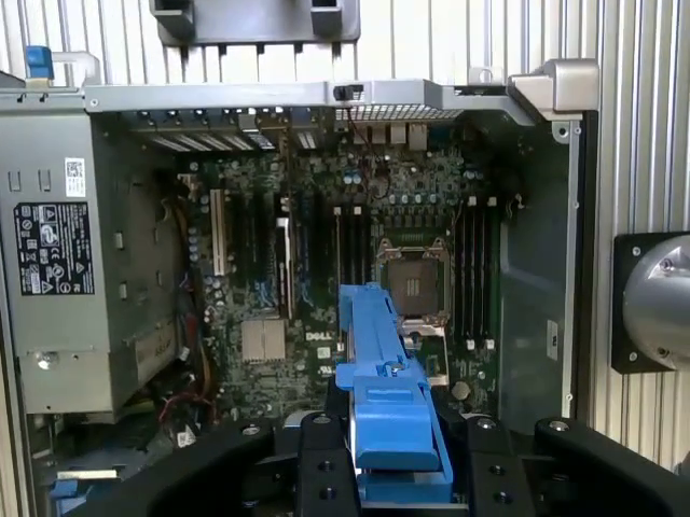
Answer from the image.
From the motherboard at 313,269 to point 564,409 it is 10.1 inches.
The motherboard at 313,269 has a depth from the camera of 17.6 inches.
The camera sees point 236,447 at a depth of 4.0 inches.
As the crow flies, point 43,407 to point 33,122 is 7.9 inches.
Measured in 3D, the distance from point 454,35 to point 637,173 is 9.9 inches.
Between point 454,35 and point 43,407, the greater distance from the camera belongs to point 454,35.
